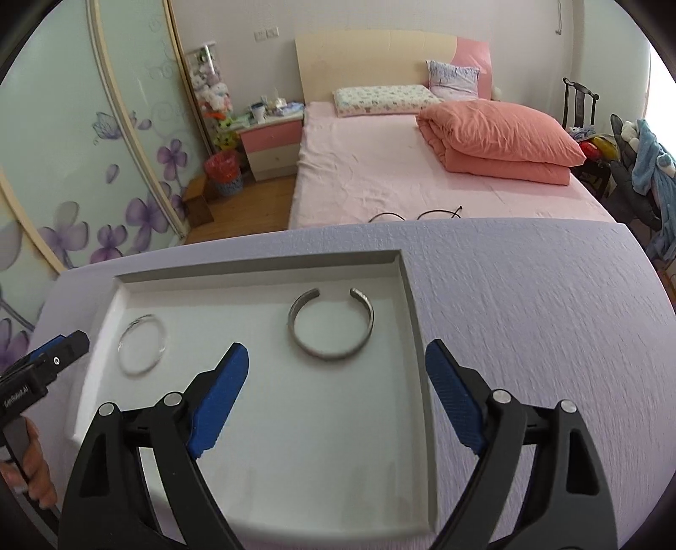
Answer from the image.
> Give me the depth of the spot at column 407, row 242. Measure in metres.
I'd say 0.261 m.
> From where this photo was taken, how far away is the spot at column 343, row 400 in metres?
Estimated at 0.167 m.
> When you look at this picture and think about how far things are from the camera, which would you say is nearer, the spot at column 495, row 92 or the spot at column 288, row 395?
The spot at column 288, row 395 is closer to the camera.
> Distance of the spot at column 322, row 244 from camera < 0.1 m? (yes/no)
No
